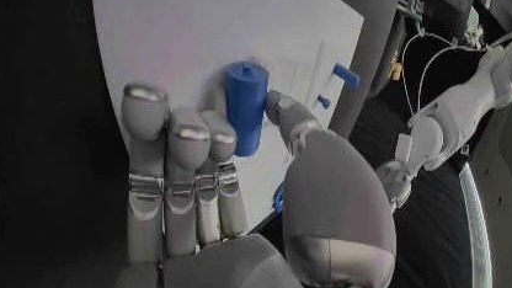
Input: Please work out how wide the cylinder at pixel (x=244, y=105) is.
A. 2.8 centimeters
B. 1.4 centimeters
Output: A
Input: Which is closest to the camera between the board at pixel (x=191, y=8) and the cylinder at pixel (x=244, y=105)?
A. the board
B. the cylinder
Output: A
